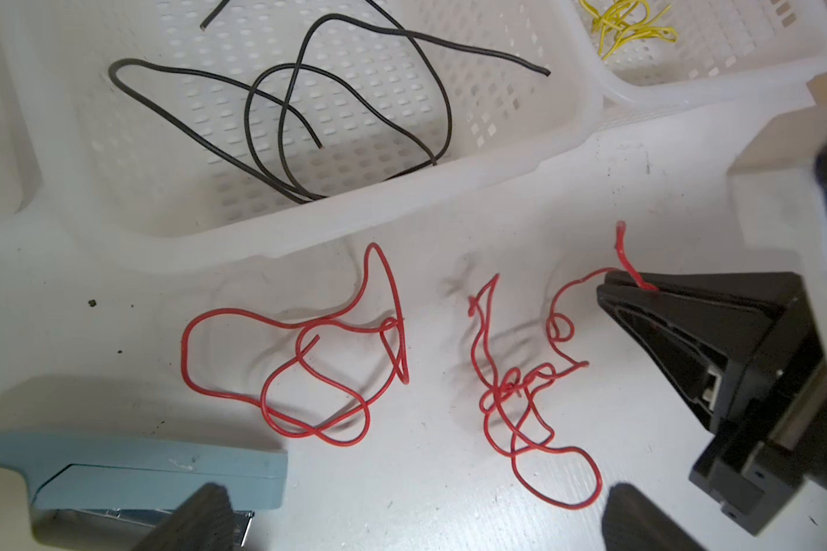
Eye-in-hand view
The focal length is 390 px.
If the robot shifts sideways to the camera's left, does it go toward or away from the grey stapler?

toward

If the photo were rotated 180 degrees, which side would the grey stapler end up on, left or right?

right

